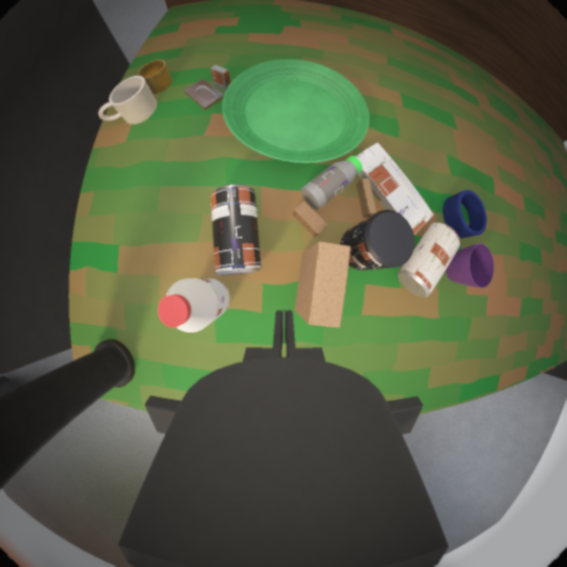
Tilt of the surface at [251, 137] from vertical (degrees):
54 degrees
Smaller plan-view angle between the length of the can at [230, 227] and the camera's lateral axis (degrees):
85 degrees
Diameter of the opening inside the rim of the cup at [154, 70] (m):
0.057m
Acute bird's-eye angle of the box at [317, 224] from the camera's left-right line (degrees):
45 degrees
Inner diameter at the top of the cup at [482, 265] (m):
0.076m
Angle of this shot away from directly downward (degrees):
4 degrees
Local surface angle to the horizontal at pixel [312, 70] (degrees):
39 degrees
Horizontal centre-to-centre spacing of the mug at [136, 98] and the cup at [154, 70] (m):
0.076m
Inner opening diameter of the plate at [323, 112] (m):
0.259m
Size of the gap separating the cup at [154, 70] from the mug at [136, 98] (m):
0.008m
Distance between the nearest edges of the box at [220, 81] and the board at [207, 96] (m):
0.008m
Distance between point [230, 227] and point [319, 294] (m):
0.145m
